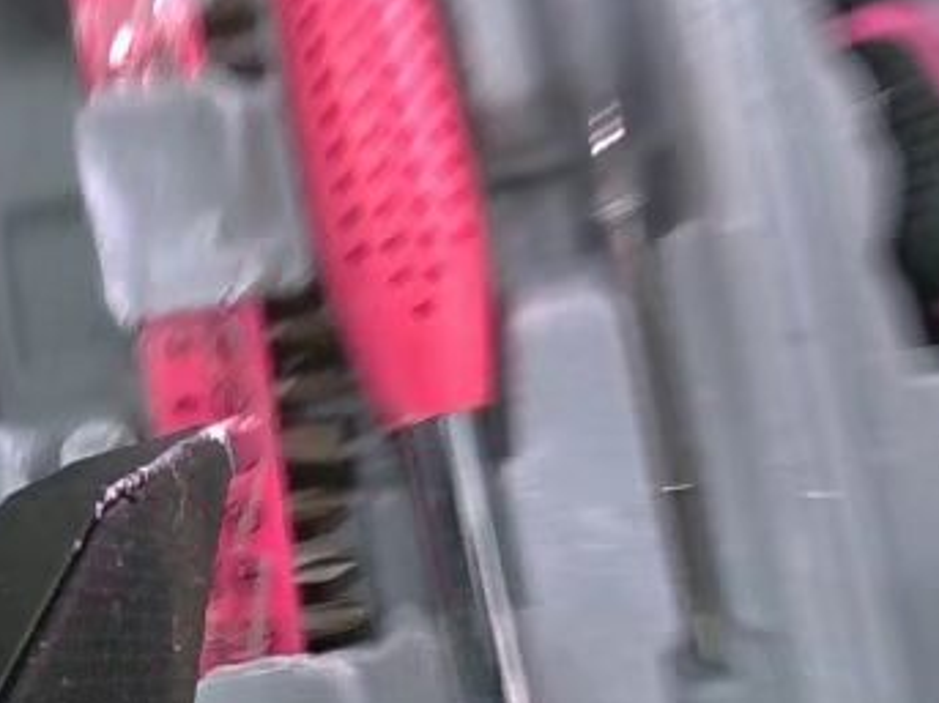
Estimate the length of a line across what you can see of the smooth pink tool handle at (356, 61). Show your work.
Actual size: about 2.3 cm
Endpoints: (286, 76), (446, 42)
Size in the image = sqrt((446 - 286)^2 + (76 - 42)^2) = 164 px
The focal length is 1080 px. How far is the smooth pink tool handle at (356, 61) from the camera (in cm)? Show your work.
Distance from the camera = focal length * actual size / size in the image = 1080 * 2.3 / 164 = 15.1 cm
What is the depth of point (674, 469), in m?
0.146
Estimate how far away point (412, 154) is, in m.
0.143
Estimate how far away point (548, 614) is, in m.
0.143
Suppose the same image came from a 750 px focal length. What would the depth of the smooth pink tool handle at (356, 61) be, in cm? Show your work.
Distance from the camera = focal length * actual size / size in the image = 750 * 2.3 / 164 = 10.5 cm
